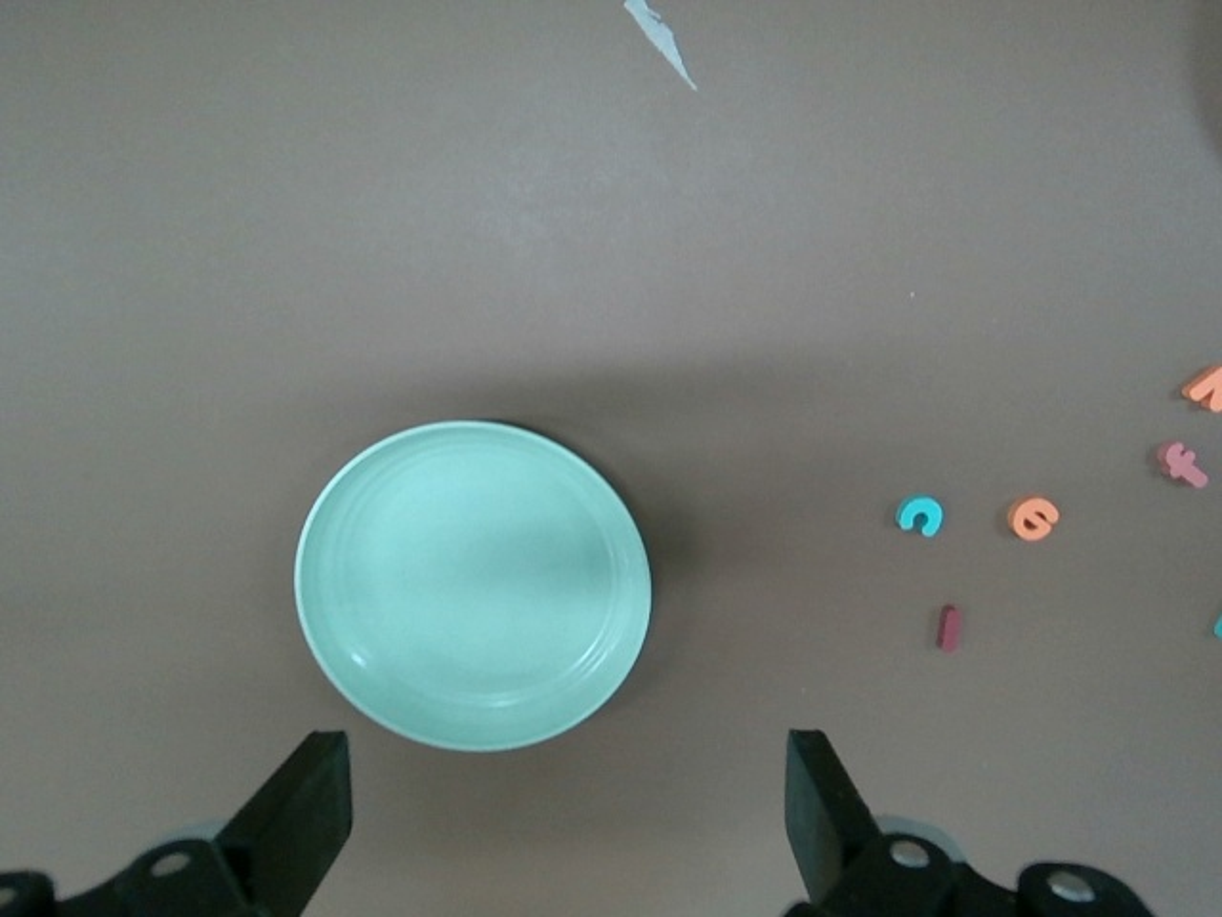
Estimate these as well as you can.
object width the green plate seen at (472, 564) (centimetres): 20
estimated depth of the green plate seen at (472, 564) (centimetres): 43
